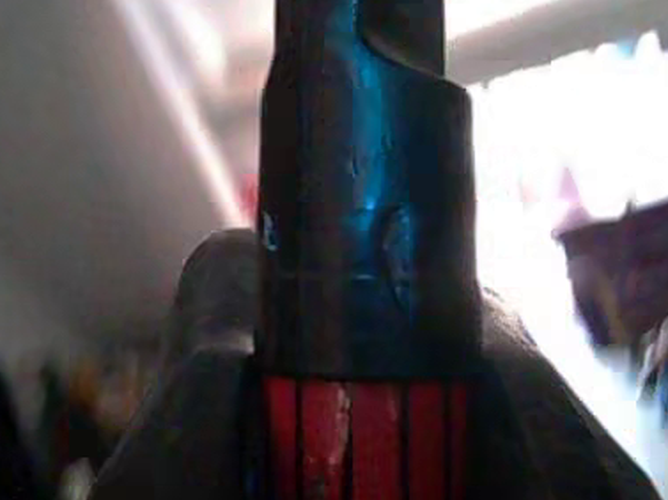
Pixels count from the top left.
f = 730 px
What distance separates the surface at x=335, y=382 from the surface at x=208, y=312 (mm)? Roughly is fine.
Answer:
19 mm
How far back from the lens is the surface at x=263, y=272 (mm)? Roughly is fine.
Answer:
67 mm
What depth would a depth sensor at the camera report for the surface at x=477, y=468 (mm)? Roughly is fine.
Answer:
63 mm
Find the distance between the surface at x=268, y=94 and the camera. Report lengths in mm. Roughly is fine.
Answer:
68 mm
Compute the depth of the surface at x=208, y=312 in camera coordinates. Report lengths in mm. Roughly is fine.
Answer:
74 mm
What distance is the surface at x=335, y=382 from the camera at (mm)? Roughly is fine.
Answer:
61 mm
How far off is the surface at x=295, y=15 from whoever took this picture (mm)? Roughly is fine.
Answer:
65 mm
